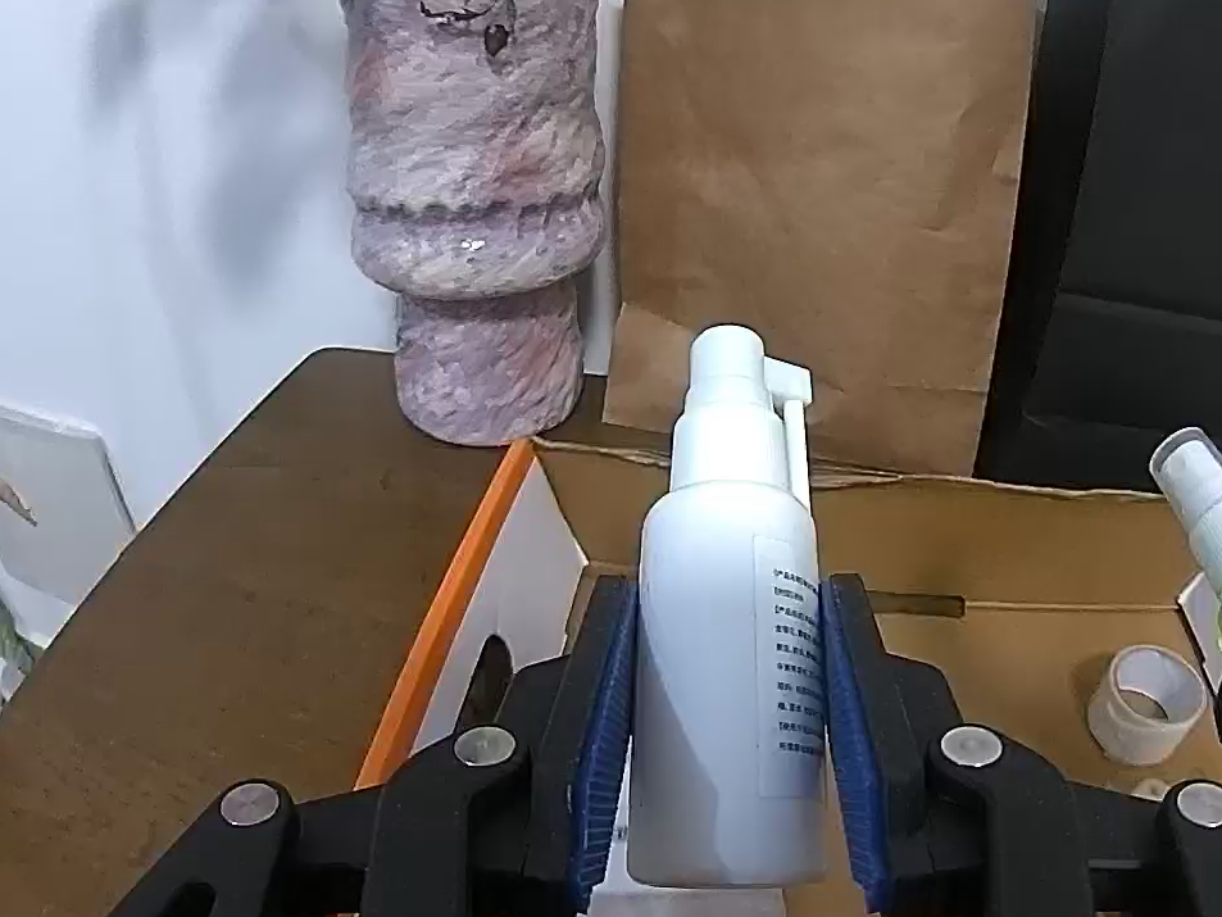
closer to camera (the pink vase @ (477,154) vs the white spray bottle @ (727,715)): white spray bottle
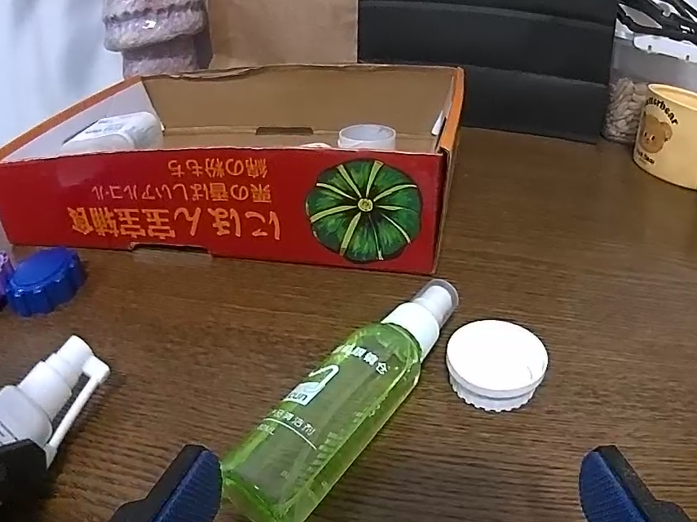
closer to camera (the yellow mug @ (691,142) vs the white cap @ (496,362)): white cap
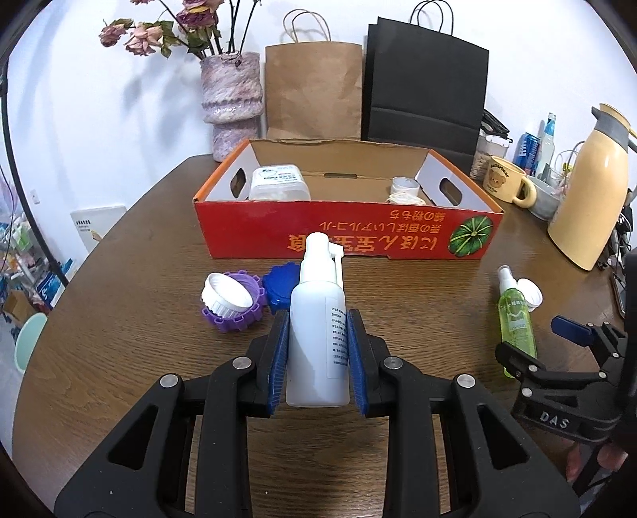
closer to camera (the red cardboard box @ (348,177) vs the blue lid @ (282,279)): blue lid
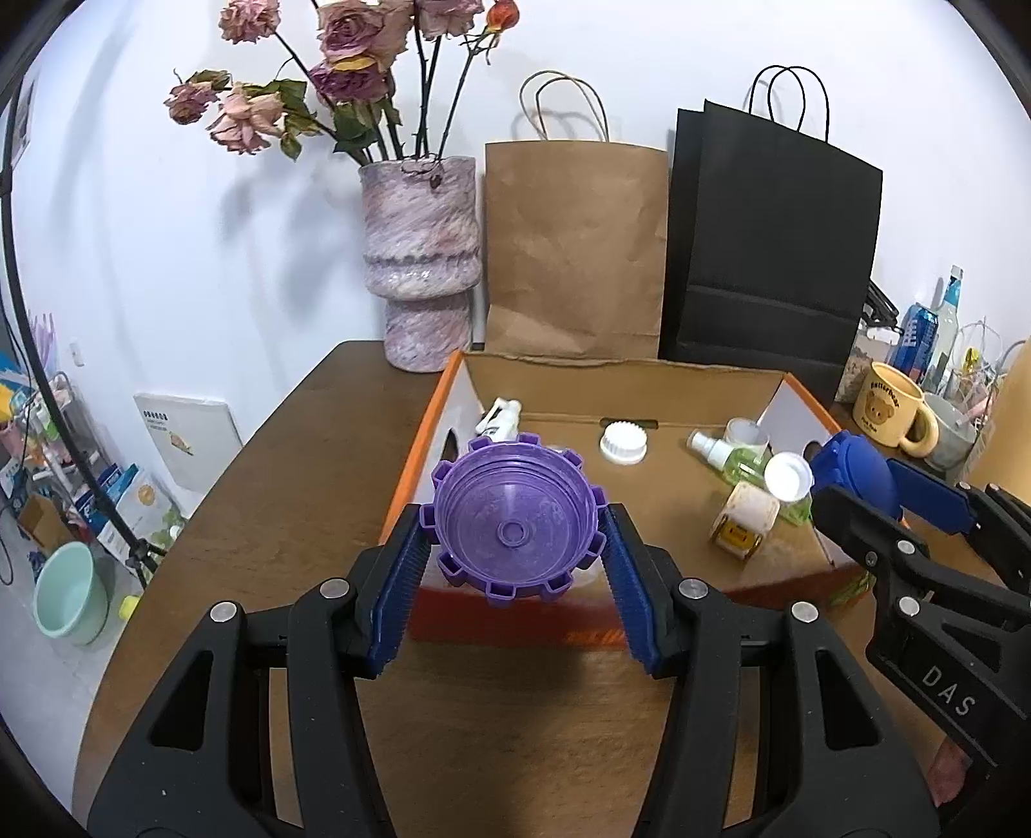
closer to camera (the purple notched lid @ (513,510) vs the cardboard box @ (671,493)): purple notched lid
